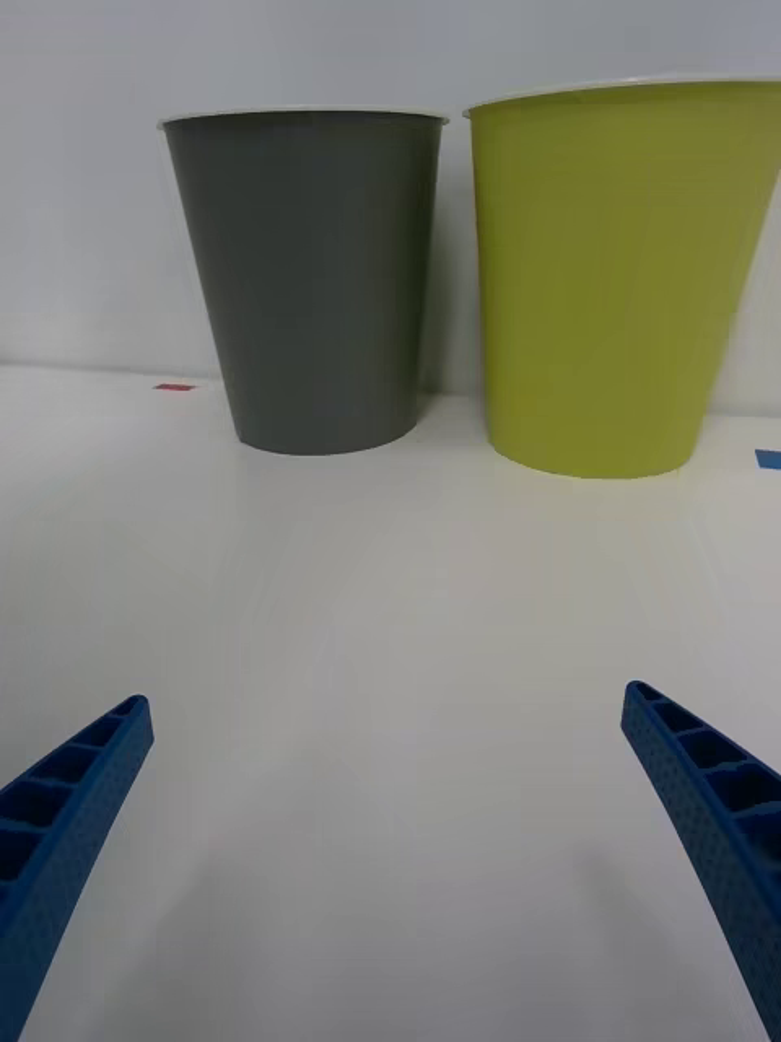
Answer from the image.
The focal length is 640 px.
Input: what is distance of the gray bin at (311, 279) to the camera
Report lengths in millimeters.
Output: About 432 millimeters.
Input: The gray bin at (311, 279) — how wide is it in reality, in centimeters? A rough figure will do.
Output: About 17 centimeters.
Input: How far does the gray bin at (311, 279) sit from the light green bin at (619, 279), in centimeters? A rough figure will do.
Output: About 20 centimeters.
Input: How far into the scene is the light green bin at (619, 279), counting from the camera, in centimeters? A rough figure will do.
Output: About 38 centimeters.
